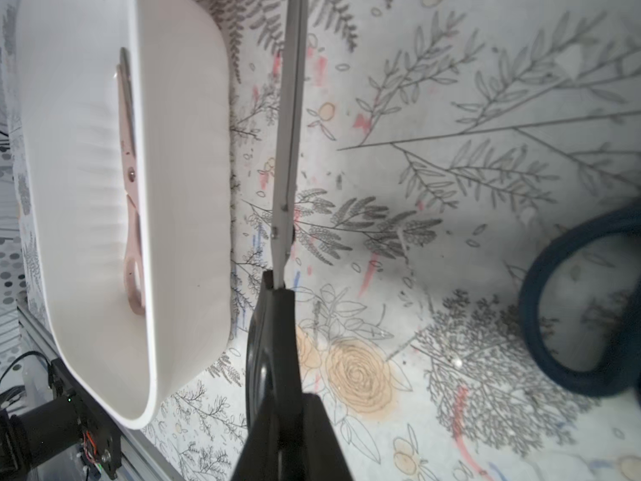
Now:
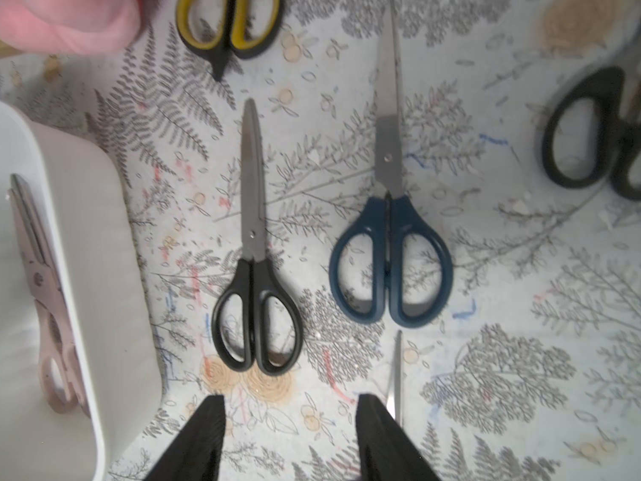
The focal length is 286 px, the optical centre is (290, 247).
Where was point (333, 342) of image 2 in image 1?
[482, 384]
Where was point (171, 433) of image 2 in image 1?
[229, 381]
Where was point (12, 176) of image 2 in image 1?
[122, 50]
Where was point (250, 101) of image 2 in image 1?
out of view
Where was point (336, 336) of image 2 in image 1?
[491, 377]
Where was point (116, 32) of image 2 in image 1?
out of view
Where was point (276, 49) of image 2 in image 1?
out of view
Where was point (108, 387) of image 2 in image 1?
[171, 325]
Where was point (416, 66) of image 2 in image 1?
out of view
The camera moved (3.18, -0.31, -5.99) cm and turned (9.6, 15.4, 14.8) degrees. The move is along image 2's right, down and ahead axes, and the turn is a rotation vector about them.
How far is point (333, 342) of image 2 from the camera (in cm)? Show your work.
Same point in image 1: (482, 384)
Lens distortion: small, but non-square pixels can throw off triangulation
Depth by eye ≈ 18.9 cm
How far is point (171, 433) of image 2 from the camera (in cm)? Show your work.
Same point in image 1: (229, 381)
Lens distortion: small, but non-square pixels can throw off triangulation
Depth by eye ≈ 23.9 cm
